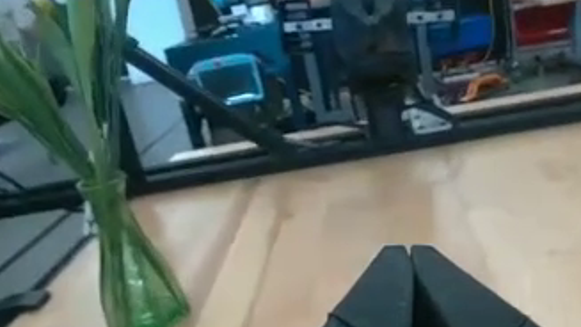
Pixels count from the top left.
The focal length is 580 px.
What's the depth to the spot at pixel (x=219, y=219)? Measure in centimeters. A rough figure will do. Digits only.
67

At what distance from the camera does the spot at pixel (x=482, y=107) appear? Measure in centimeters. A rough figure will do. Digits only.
80

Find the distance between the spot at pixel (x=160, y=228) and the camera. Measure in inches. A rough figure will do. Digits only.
27

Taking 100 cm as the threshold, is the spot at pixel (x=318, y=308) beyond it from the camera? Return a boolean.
false

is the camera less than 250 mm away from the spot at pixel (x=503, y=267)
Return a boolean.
false

